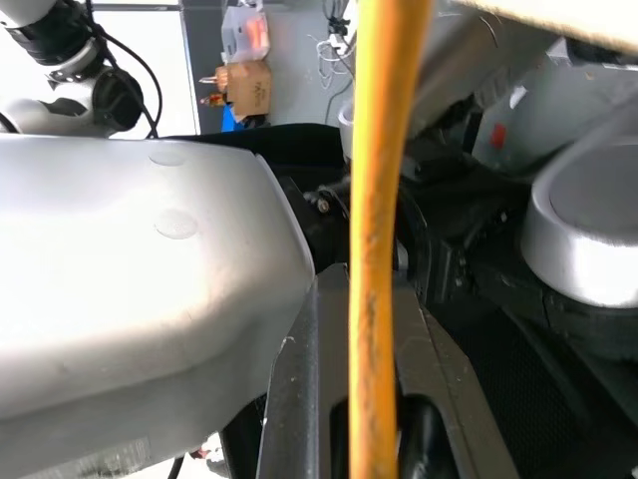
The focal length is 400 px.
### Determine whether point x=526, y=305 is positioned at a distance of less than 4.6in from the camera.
no

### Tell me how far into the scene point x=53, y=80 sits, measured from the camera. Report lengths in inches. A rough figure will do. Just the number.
14

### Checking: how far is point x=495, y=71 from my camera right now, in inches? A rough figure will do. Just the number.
16

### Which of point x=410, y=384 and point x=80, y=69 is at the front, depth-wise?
point x=410, y=384

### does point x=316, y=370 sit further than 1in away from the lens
yes

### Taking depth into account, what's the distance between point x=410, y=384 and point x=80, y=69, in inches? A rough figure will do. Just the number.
16

